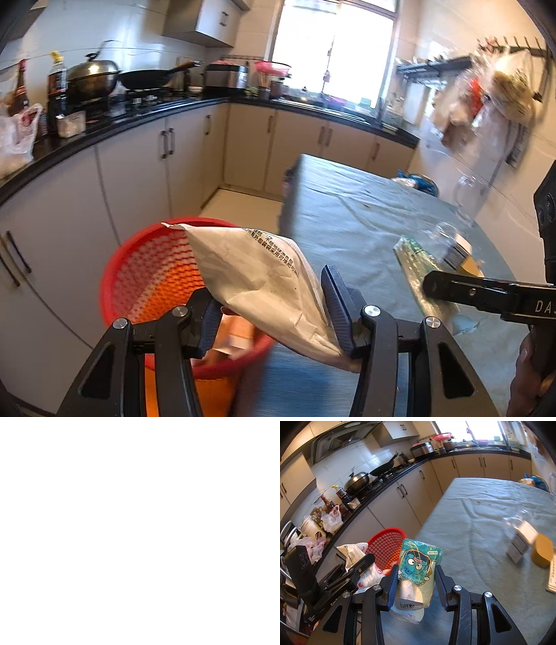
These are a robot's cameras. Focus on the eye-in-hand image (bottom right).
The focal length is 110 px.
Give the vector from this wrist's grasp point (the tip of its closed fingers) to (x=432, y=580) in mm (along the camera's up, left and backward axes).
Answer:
(-8, -17, 21)

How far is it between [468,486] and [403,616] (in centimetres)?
48.2

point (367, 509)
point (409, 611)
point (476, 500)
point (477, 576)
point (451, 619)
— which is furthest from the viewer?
point (367, 509)

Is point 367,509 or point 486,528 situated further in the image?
point 367,509

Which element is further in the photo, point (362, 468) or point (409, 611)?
point (362, 468)

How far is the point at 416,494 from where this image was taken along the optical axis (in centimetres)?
112.0

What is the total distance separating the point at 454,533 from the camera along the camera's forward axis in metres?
0.250

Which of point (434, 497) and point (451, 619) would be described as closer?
point (451, 619)

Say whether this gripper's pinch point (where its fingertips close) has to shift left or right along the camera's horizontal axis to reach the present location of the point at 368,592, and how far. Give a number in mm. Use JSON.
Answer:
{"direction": "left", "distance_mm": 38}

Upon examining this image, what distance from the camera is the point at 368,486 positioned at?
85.4 cm

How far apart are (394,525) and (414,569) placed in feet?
2.944

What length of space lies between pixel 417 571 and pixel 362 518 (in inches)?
29.36

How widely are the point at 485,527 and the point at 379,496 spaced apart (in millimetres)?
802

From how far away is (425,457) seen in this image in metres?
1.156

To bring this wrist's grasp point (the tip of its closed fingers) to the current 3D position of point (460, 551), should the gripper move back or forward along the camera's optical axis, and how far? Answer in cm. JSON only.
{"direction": "forward", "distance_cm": 8.4}

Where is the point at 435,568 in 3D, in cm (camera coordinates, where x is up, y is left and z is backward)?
(-3.1, -2.1, -11.1)

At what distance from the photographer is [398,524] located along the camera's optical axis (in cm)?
101.0

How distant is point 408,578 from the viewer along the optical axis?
105 mm

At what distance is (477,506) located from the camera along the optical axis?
0.274 m

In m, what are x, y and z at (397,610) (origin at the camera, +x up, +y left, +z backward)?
(-0.079, 0.021, -0.097)

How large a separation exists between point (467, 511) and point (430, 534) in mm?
135

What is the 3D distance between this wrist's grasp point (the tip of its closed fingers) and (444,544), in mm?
132

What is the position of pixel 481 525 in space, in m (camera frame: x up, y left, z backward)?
(0.037, -0.165, -0.228)

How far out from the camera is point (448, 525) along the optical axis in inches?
10.82

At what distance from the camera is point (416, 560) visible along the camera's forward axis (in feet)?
0.371

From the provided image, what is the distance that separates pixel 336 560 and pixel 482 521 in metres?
0.842

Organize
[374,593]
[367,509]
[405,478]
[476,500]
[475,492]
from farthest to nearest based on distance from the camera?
[405,478] → [367,509] → [475,492] → [476,500] → [374,593]
